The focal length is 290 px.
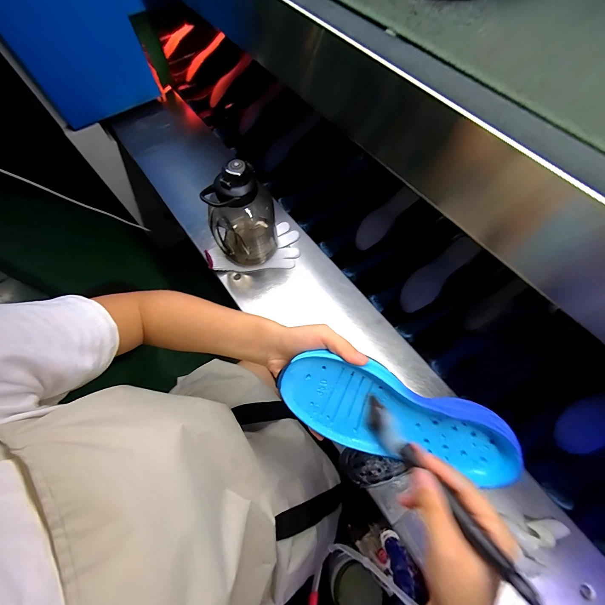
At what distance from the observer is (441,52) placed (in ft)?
0.960

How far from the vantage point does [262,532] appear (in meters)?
0.314

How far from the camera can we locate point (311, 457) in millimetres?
494

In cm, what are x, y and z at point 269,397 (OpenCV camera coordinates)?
(-6.0, 17.2, 51.5)

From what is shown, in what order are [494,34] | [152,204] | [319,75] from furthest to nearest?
[152,204], [319,75], [494,34]

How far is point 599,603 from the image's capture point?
0.422 m

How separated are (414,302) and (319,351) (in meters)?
0.445

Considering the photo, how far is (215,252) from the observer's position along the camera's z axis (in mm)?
656

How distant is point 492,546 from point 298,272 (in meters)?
0.544

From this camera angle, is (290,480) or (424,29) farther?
(290,480)

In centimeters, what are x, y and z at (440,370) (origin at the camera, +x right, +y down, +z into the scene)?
(29.4, 14.5, 60.6)

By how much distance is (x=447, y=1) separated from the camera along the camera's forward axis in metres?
0.338

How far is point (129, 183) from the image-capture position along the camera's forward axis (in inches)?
40.95

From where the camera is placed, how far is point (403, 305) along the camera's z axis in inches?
26.15

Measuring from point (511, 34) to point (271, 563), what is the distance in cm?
62.5

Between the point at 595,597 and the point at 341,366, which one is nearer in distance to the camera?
the point at 341,366

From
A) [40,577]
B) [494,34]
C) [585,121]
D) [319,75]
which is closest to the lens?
[40,577]

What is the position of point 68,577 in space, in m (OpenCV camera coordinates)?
(-0.120, 0.142, 0.147)

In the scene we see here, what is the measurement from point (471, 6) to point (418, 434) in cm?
48.6

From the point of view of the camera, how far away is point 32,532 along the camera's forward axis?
148mm

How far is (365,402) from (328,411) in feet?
0.132

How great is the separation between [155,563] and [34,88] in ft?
3.541
